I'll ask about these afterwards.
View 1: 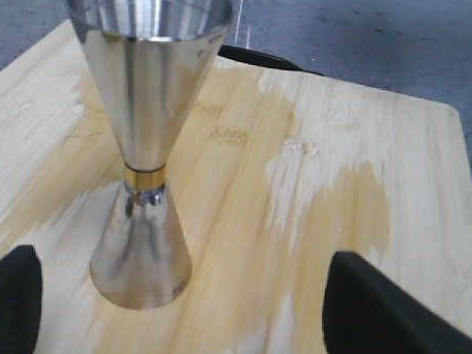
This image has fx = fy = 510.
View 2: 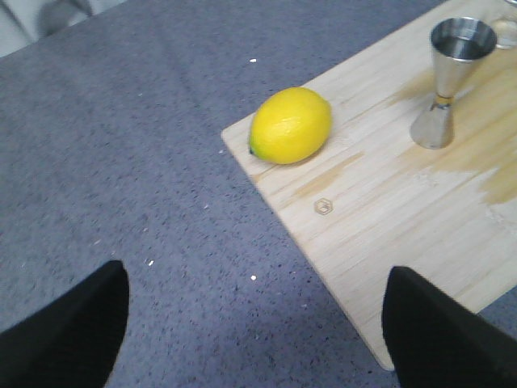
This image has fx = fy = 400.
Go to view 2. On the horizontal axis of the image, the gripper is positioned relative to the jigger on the left.
